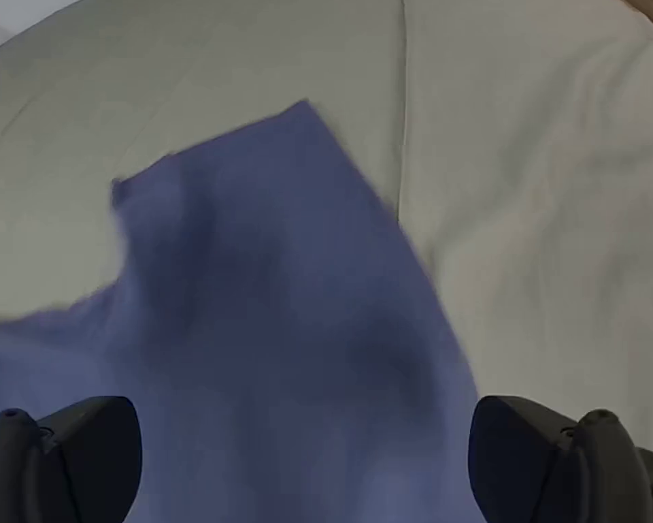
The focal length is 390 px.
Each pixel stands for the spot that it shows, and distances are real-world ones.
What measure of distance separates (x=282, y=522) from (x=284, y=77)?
0.32 meters

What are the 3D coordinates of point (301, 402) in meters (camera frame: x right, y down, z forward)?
(-0.011, 0.068, 0.178)

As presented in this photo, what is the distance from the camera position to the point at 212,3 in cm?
43.4

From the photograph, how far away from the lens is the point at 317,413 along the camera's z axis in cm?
17.4

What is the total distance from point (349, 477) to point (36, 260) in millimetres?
271

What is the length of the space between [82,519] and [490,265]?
0.669 feet

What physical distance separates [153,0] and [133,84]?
292mm

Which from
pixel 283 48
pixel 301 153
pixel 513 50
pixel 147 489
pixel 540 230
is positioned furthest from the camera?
pixel 283 48

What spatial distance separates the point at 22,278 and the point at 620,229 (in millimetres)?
424

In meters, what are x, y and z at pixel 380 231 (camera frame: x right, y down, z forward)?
(0.031, -0.017, 0.217)

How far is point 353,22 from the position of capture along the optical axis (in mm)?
346

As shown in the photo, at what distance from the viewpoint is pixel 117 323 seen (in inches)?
8.29

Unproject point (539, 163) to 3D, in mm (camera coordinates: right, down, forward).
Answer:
(143, -62, 227)

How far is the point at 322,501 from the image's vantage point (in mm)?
153

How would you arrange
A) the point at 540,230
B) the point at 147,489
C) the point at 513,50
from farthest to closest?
the point at 513,50 > the point at 540,230 > the point at 147,489

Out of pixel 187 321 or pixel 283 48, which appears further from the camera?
pixel 283 48

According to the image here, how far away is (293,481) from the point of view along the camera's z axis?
0.523 ft

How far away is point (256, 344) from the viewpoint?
0.639ft

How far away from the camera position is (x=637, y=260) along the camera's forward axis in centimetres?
18.5

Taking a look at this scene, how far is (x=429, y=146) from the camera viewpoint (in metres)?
0.25

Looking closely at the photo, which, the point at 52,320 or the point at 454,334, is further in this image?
the point at 52,320

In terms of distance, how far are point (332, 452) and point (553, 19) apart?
45.4cm

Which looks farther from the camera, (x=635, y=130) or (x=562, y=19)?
(x=562, y=19)
